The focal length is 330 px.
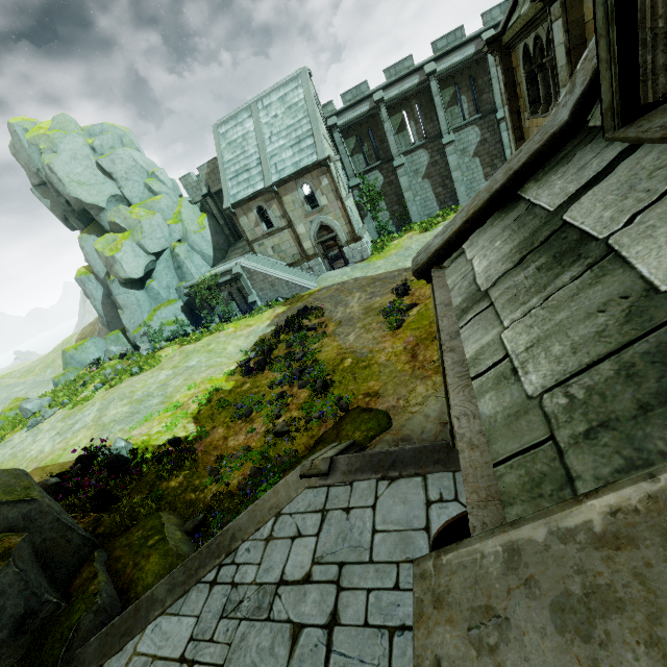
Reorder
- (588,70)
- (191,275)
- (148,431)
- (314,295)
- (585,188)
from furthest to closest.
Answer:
(191,275), (314,295), (148,431), (588,70), (585,188)

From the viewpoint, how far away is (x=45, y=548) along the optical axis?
765 cm

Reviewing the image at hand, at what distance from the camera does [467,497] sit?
1.60 metres

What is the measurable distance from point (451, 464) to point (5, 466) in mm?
20532

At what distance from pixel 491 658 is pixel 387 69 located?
109ft

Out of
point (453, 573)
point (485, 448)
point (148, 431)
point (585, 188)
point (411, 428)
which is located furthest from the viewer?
point (148, 431)

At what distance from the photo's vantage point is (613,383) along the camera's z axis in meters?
1.43

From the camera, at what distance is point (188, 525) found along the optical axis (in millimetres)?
9156

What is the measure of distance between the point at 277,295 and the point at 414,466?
20.7 meters

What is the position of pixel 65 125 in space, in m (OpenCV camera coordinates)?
(-22.20, -17.20, 27.59)

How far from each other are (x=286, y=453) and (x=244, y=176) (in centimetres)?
2214

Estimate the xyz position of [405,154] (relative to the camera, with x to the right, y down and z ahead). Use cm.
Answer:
(557, -1374, 2564)

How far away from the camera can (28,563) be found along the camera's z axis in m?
6.80

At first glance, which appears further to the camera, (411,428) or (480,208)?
(411,428)

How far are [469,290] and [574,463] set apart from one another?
2.08m

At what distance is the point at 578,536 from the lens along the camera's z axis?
3.22 feet

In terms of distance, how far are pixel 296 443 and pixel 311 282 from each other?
16.3m

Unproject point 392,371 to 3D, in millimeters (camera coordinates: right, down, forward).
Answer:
(2047, 1322, 11594)

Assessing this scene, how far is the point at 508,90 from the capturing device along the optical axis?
1034cm

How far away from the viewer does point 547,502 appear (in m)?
1.35

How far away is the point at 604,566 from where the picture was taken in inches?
35.0

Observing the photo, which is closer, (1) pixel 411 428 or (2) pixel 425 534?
(2) pixel 425 534

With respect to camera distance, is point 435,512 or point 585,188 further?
point 435,512
